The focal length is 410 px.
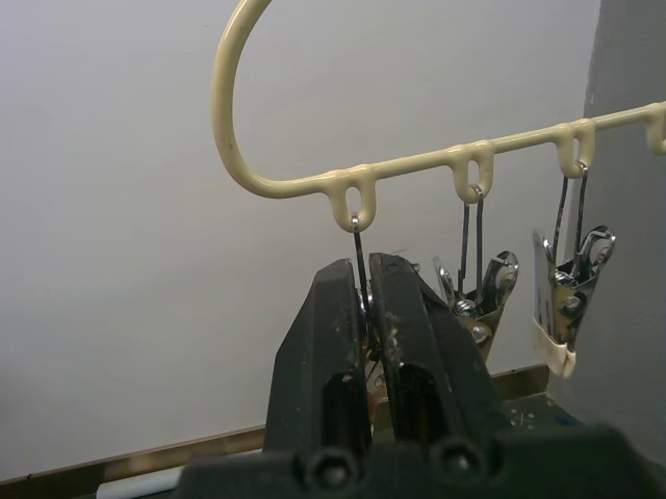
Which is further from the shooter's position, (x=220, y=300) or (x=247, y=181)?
(x=220, y=300)

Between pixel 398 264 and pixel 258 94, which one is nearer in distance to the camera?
pixel 398 264

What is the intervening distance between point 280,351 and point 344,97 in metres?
0.606

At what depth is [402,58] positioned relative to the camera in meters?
0.621

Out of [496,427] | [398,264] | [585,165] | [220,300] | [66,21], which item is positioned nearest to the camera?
[496,427]

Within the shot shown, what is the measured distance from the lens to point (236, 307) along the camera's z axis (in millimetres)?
739

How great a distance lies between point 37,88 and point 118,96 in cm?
10.0

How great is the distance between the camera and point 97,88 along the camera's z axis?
56.5 cm

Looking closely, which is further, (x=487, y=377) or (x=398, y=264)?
(x=398, y=264)

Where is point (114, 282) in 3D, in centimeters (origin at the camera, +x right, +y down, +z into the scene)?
(-36.4, 5.5, 67.6)

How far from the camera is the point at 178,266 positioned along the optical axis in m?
0.689

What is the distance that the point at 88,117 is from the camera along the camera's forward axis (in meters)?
0.577

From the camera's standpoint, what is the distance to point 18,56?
529mm

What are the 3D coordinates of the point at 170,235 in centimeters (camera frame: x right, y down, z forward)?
(-26.8, -2.3, 66.7)

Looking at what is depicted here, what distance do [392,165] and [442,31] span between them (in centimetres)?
59.3

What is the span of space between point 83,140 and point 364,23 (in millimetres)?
439

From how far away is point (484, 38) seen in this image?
0.636 m

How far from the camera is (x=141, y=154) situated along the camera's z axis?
0.611m

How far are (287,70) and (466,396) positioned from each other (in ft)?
1.997

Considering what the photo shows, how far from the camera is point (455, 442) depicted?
49 mm

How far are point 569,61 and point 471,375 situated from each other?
2.544ft

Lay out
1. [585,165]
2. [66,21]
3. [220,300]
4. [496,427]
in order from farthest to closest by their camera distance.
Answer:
1. [220,300]
2. [66,21]
3. [585,165]
4. [496,427]

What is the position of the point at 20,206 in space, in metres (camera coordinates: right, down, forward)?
(-0.466, -0.064, 0.602)
